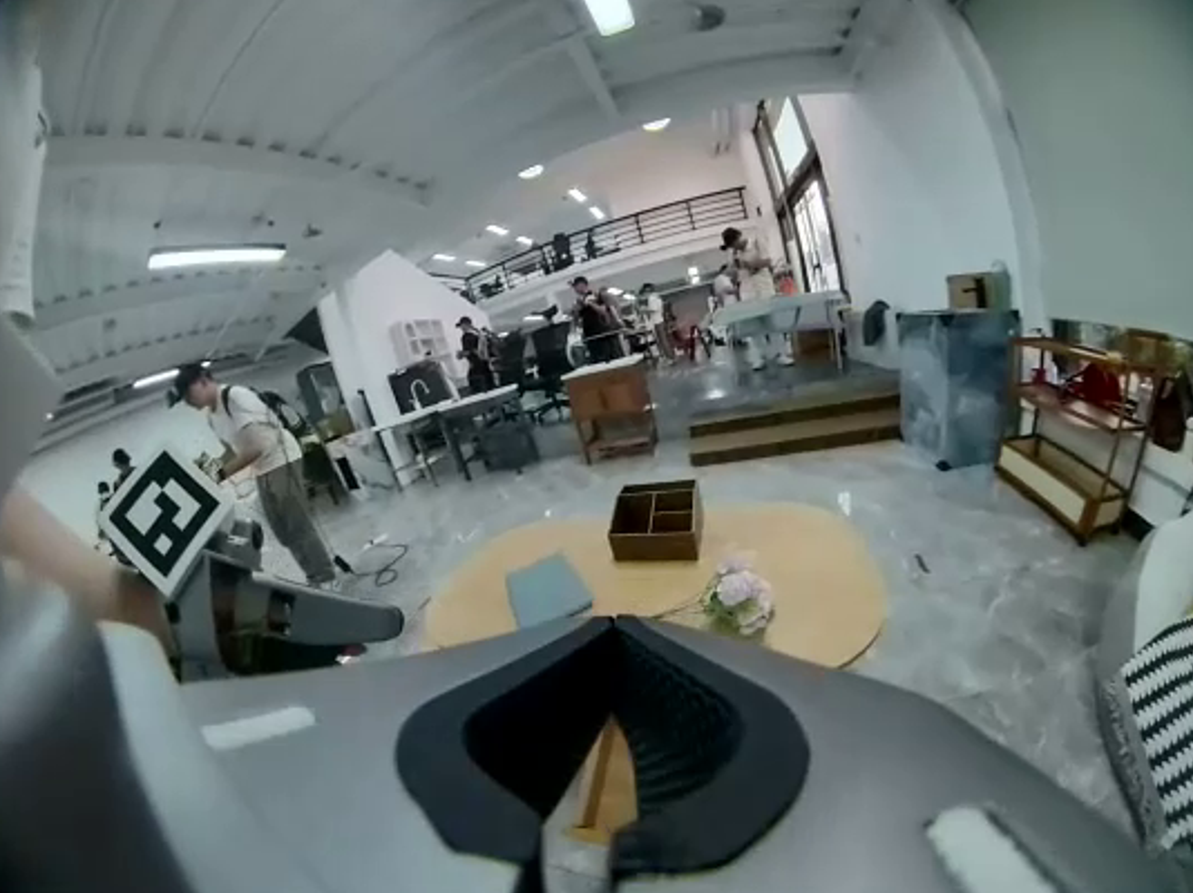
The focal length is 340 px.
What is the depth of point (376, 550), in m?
2.214
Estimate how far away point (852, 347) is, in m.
2.846
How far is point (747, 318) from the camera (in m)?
2.897
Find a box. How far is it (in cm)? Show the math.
Location: (657, 523)
Endpoints: (655, 483), (655, 559)
Span in pixels = 559 − 483 = 76 px
Actual span ≈ 17.2 cm
Depth = focal length × actual span ÷ span in pixels = 340 × 17.2 ÷ 76 = 76.9 cm
